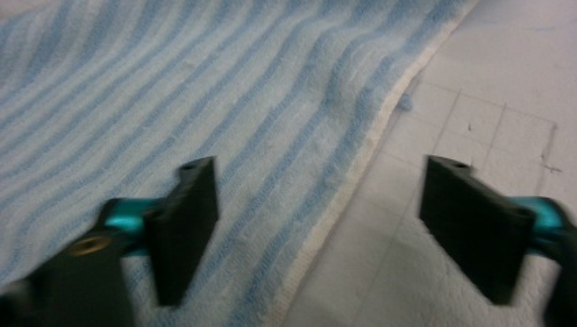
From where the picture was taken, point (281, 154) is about 0.13 m away.
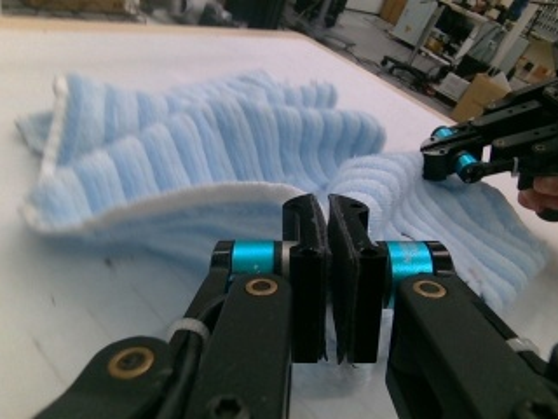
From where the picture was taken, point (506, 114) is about 0.25 m away.
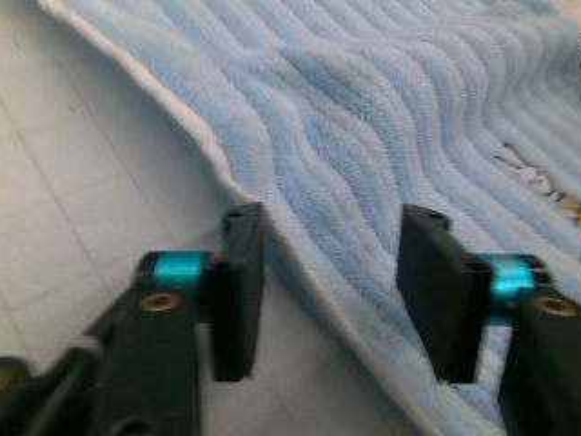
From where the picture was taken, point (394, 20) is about 0.20 m away.
